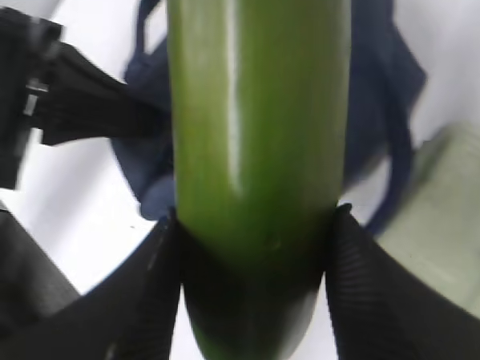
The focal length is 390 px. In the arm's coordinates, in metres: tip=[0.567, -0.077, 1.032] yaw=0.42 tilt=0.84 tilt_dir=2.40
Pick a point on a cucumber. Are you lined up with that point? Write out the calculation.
Cucumber: at (256, 95)
Going straight down, the gripper lands at: (254, 235)
Gap right in the picture ≈ 0.018 m
Gap up in the picture ≈ 0.027 m
Picture right, in the arm's axes = (cos(yaw), sin(yaw)) = (cos(0.42), sin(0.42)) = (0.913, 0.408)
Picture up, in the arm's axes = (-sin(yaw), cos(yaw)) = (-0.408, 0.913)
Move = gap right · picture right + gap up · picture up = 0.018 · (0.913, 0.408) + 0.027 · (-0.408, 0.913) = (0.005, 0.032) m
New position = tip + move = (0.567, -0.077) + (0.005, 0.032) = (0.572, -0.045) m
Distance to move = √(0.005² + 0.032²) = 0.032 m
Lined up (within 0.02 m)? 0.032 ≥ 0.02, so no
